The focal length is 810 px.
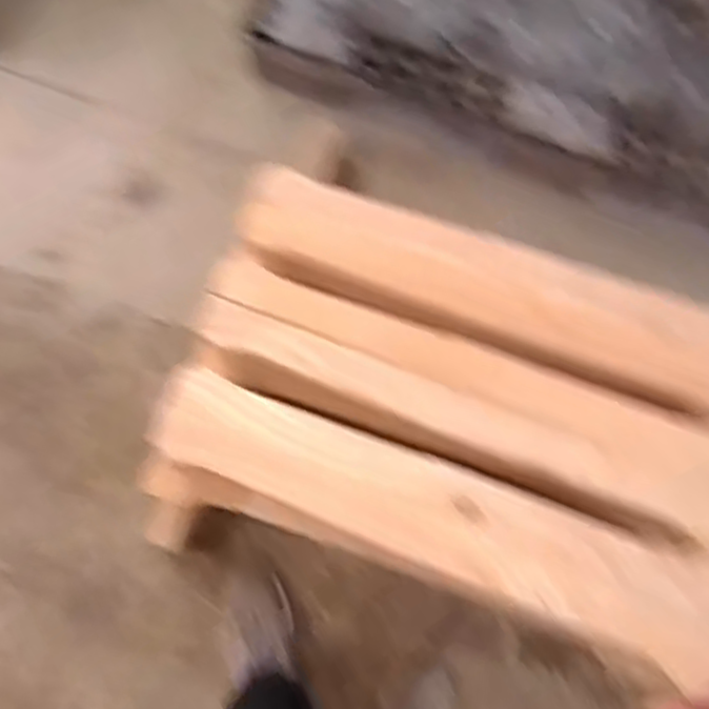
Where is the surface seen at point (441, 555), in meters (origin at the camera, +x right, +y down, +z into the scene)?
(0.101, 0.241, 1.026)

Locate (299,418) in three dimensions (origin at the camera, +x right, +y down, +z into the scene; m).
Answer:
(-0.075, 0.077, 1.041)

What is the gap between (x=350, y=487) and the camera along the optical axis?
1036 millimetres

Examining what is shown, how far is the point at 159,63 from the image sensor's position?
155.4 cm

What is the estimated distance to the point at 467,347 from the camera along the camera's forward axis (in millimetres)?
1085

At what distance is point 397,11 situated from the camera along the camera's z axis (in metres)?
1.500

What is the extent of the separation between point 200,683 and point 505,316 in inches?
30.21

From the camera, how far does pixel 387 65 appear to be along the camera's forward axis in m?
1.546

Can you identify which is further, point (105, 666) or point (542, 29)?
point (542, 29)

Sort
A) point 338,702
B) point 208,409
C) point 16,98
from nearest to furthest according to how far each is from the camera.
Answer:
point 208,409
point 338,702
point 16,98

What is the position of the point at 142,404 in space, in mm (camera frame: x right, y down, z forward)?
(-382, 83, 1420)

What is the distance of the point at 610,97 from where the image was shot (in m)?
1.521

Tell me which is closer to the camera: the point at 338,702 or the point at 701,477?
the point at 701,477

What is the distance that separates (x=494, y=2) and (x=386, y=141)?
0.365 metres

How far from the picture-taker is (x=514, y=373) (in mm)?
1085

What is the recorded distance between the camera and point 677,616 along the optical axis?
104.3 centimetres

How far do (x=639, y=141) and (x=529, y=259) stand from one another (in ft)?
1.819

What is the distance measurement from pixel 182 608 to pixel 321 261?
0.644 metres

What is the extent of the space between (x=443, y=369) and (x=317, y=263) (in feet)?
0.732

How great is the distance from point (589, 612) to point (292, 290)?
1.764ft

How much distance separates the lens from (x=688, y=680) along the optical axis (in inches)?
40.65

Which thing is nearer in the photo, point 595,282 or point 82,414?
point 595,282

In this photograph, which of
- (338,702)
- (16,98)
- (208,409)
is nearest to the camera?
(208,409)
